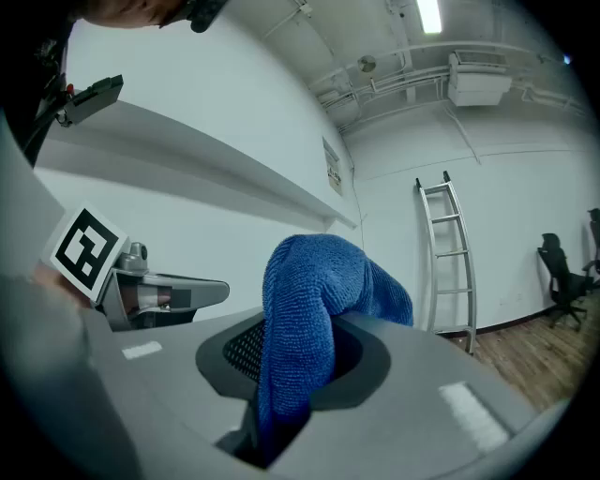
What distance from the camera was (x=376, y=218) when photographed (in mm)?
1715

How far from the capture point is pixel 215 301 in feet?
0.46

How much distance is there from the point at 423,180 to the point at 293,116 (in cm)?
169.1

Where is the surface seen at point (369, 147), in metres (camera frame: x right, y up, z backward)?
(1.045, 1.327, -1.802)

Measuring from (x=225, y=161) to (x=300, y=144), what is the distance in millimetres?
535

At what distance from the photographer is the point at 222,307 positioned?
47.2cm

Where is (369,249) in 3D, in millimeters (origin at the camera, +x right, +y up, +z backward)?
(903, -176, -1725)

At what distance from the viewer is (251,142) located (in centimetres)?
49.4

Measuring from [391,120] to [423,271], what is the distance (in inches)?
86.50

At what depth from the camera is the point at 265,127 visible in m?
0.57

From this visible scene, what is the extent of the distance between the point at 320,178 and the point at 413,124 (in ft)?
6.50

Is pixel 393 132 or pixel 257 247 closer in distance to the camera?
pixel 257 247

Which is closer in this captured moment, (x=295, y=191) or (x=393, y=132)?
(x=295, y=191)

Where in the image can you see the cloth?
(305, 320)

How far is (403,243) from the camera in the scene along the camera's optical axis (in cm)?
149.8

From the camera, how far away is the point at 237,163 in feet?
1.69

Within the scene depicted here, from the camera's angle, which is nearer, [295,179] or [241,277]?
[241,277]

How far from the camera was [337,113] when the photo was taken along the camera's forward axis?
167.2 cm
